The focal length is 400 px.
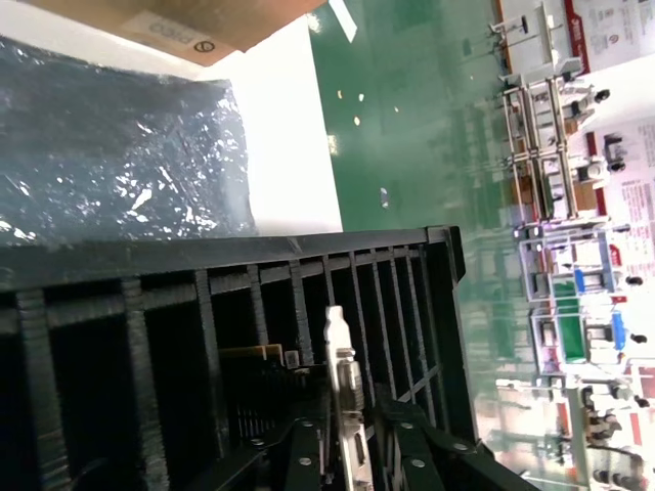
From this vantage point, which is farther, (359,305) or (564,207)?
(564,207)

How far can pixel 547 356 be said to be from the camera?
19.385ft

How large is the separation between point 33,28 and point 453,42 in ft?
15.49

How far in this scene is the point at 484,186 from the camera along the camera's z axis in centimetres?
452.7

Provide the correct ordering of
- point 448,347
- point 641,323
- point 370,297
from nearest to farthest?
point 370,297 → point 448,347 → point 641,323

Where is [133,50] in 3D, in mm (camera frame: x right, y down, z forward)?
(-169, -170, 342)

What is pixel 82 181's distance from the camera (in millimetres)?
272

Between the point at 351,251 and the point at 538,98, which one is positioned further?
the point at 538,98

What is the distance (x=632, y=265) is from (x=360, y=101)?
5.45 meters

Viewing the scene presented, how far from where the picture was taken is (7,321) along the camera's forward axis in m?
0.13

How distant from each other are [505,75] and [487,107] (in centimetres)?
132.5

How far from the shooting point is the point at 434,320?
46.7cm

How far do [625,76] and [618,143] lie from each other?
0.91 m

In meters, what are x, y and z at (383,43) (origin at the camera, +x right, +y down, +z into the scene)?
(0.364, -1.391, 2.705)

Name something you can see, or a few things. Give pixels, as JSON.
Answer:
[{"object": "graphics card", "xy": [344, 399]}, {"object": "black container", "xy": [124, 307]}]

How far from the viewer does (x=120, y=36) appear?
1.089ft

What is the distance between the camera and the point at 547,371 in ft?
19.43

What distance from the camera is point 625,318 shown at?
5748 mm
